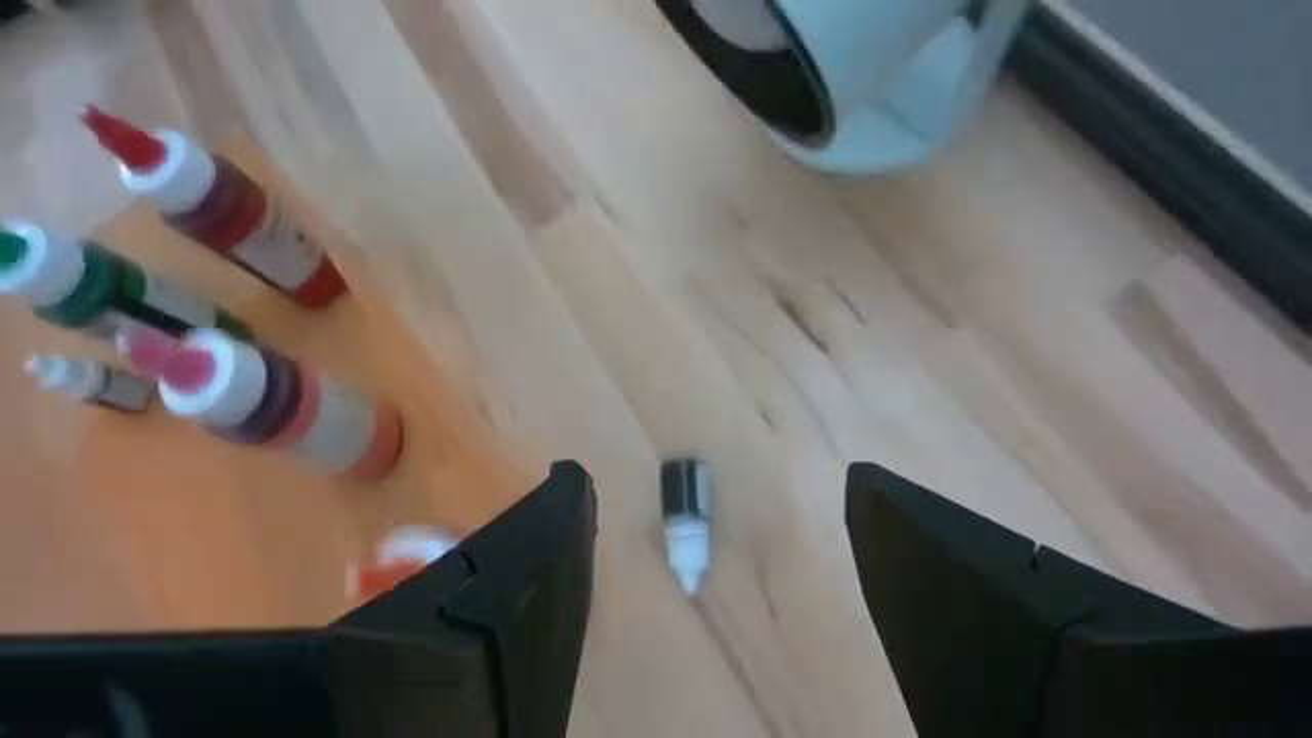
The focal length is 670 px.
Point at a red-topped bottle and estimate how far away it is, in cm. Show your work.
Position in the image: (212, 201)
Edge pixels: (192, 236), (235, 166)
Apparent span = sqrt((235 - 192)**2 + (236 - 166)**2) = 82 px
Actual span ~ 3.2 cm
Distance from the camera = focal length * actual span / apparent span = 670 * 3.2 / 82 = 26.1 cm
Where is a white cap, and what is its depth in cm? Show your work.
Position in the image: (44, 277)
Edge pixels: (23, 296), (47, 235)
Apparent span = sqrt((47 - 23)**2 + (296 - 235)**2) = 66 px
Actual span ~ 2.4 cm
Distance from the camera = focal length * actual span / apparent span = 670 * 2.4 / 66 = 24.4 cm
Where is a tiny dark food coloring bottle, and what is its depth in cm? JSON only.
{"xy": [85, 380], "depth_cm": 30.0}
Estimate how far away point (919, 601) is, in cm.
8.2
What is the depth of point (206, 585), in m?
0.29
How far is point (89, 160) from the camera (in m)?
0.39
